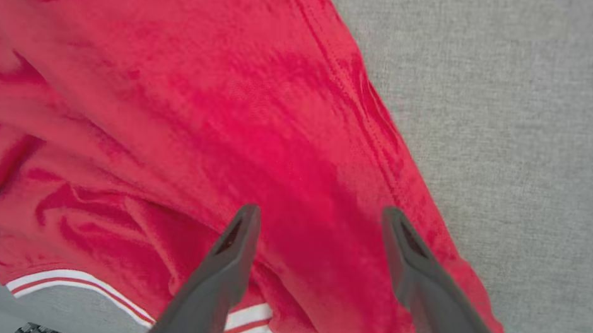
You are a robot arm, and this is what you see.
measured depth of the point at [257, 76]: 18 centimeters
true distance the point at [257, 76] to the point at [229, 9]: 4 centimeters
camera depth of the point at [177, 33]: 19 centimeters
camera range to the point at [364, 135]: 16 centimeters
the point at [323, 110] camera distance: 17 centimeters
the point at [212, 2] depth (from camera): 18 centimeters
